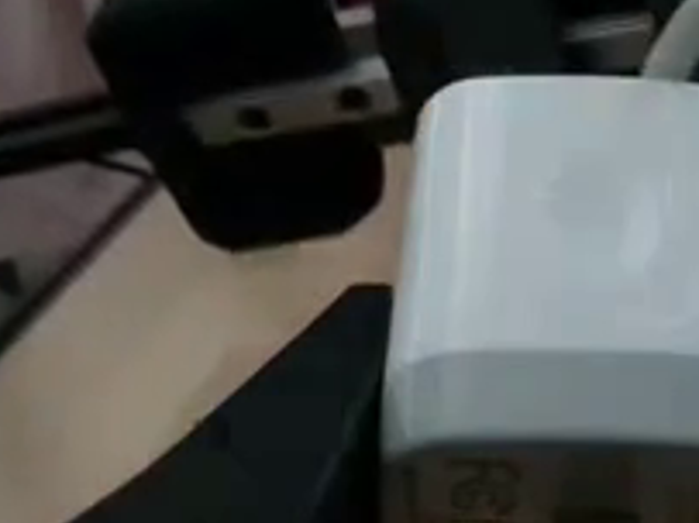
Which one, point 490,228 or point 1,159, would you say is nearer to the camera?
point 490,228

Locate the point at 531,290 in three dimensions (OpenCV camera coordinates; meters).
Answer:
(0.014, 0.002, 0.085)

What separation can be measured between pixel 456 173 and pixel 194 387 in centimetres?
33.4

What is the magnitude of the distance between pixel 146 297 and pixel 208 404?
109mm

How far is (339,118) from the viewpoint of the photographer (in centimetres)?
21.3

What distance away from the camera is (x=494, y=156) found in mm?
96

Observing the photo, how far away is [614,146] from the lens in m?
0.10

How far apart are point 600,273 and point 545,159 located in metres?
0.01

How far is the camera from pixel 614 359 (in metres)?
0.08

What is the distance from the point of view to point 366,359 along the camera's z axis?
88 mm

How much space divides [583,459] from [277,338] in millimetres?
351

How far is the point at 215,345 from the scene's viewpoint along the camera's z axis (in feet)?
1.44

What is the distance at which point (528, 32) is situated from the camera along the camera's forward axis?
17.5 centimetres

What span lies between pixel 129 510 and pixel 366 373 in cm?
2.4

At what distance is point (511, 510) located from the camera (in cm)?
8.3

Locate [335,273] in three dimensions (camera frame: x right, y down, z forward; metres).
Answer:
(-0.004, 0.004, 0.454)

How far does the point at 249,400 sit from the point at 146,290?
1.433ft

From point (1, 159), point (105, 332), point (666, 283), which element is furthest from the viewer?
point (1, 159)

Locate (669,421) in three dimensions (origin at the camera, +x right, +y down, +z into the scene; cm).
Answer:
(2.2, 1.1, 7.8)

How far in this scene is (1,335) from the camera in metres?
0.53

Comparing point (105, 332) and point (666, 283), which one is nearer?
point (666, 283)

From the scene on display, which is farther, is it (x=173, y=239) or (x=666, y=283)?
(x=173, y=239)

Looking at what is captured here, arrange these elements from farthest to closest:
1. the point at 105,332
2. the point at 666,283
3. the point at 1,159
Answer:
1. the point at 1,159
2. the point at 105,332
3. the point at 666,283
